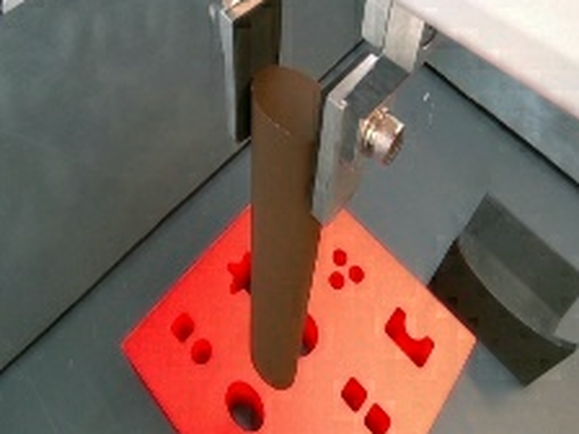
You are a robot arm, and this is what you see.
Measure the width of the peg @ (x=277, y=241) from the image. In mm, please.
30 millimetres.
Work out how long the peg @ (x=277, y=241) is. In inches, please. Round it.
6 inches.
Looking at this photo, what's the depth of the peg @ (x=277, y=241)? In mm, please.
172 millimetres.
